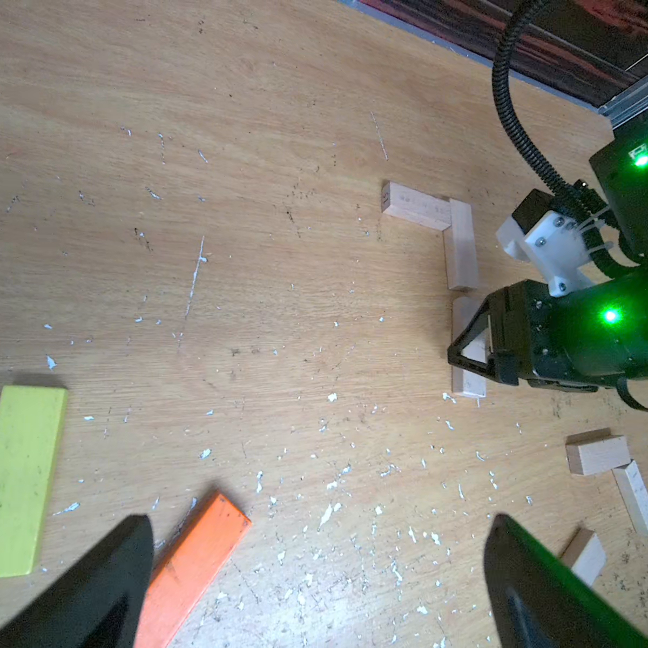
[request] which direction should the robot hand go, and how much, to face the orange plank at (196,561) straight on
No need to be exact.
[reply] 69 mm left, 129 mm down
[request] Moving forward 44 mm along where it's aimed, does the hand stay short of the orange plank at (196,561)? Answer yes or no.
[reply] Yes
